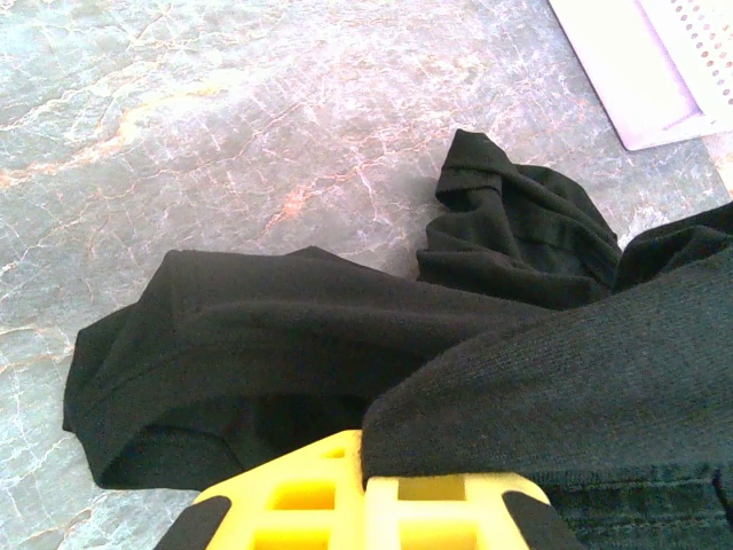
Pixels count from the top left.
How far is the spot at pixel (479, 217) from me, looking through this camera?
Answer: In camera coordinates, the spot at pixel (479, 217) has a depth of 31 cm.
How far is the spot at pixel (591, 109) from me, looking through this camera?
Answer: In camera coordinates, the spot at pixel (591, 109) has a depth of 49 cm.
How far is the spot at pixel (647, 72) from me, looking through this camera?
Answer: In camera coordinates, the spot at pixel (647, 72) has a depth of 44 cm.
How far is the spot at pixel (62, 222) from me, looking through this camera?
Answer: In camera coordinates, the spot at pixel (62, 222) has a depth of 25 cm.
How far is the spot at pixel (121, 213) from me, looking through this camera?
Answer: In camera coordinates, the spot at pixel (121, 213) has a depth of 26 cm.
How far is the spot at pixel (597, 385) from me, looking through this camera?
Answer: In camera coordinates, the spot at pixel (597, 385) has a depth of 7 cm.
